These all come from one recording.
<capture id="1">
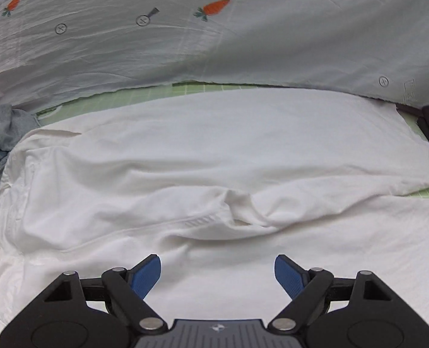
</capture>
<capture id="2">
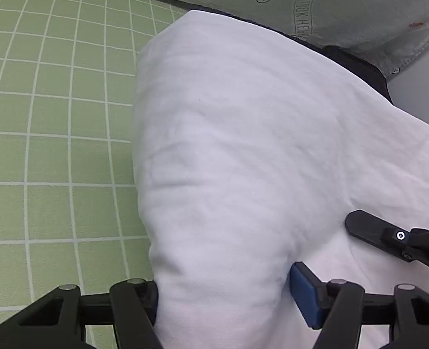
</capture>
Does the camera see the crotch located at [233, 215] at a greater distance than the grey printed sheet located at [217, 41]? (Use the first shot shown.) nope
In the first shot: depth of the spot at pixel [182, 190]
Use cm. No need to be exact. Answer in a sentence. The spot at pixel [182, 190] has a depth from the camera of 21 centimeters.
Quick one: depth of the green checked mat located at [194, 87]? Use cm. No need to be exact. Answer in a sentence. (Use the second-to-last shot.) The camera sees the green checked mat located at [194, 87] at a depth of 46 centimeters.
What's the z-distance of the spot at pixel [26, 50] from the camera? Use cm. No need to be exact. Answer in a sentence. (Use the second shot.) The picture puts the spot at pixel [26, 50] at a depth of 26 centimeters.
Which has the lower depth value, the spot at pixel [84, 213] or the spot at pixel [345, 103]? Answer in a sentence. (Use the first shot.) Of the spot at pixel [345, 103] and the spot at pixel [84, 213], the one nearer the lens is the spot at pixel [84, 213].
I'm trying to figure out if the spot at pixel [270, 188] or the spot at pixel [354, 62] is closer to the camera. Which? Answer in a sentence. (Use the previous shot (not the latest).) Checking the spot at pixel [270, 188] against the spot at pixel [354, 62], the one with less depth is the spot at pixel [270, 188].
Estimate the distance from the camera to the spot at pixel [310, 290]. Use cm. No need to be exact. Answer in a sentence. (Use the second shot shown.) The z-distance from the camera to the spot at pixel [310, 290] is 10 centimeters.
